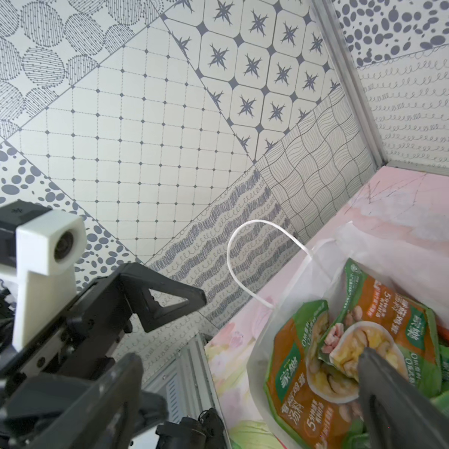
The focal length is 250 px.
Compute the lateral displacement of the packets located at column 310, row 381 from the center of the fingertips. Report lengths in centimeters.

Right by 6.9 cm.

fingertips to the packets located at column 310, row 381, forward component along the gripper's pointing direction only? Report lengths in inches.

Roughly 4.3 in.

